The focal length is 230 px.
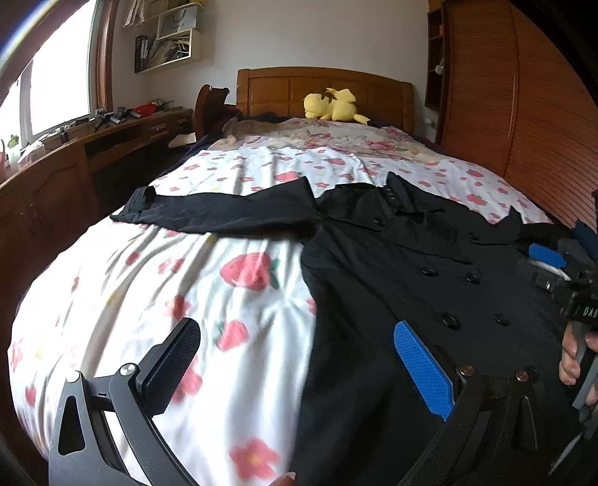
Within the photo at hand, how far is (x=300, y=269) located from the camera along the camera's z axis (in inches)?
10.22

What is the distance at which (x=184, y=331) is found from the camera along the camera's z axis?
0.293 ft

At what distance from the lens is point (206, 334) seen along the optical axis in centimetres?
18.5

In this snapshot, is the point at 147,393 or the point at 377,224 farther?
the point at 377,224

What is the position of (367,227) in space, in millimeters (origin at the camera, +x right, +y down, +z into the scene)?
(108, -42, 338)

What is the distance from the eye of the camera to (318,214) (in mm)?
328

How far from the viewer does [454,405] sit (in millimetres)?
48

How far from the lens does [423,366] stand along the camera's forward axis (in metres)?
0.074

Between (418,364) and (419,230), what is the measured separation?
0.313 metres

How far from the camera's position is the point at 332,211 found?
363 millimetres

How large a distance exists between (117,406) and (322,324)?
0.171 meters

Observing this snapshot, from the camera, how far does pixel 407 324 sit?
94 millimetres

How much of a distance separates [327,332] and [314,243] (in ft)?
0.410

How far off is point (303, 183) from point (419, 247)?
0.673 ft

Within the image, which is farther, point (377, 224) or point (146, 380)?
point (377, 224)

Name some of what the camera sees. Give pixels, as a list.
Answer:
- flowered bed sheet (209, 292)
- black double-breasted coat (392, 269)
- slatted wardrobe (523, 111)

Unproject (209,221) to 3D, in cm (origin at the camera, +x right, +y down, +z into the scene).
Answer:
(-12.4, -4.9, 32.9)
